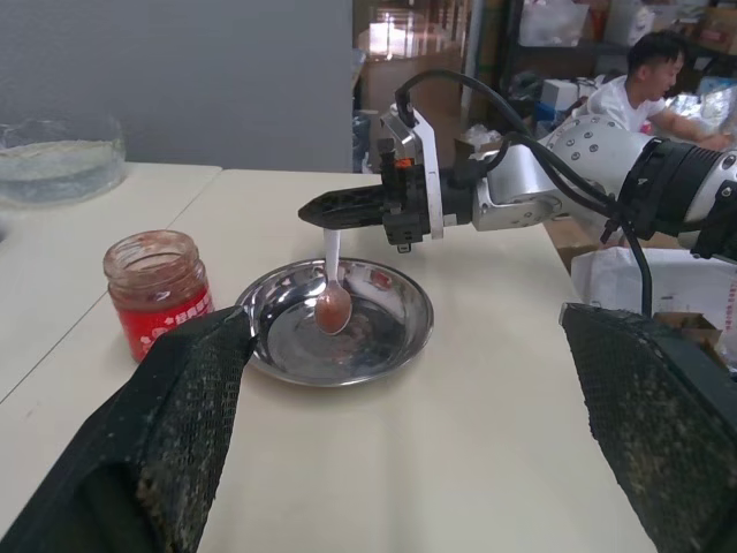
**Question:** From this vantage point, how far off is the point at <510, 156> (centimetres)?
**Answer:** 32.0 centimetres

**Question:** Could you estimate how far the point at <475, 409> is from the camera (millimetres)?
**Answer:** 282 millimetres

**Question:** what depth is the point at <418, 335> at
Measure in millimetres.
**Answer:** 305 millimetres

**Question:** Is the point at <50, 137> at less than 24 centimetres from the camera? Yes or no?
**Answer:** no

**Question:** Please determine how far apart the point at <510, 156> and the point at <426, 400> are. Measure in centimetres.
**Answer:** 17.9 centimetres

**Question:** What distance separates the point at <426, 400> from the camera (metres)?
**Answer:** 0.287 metres

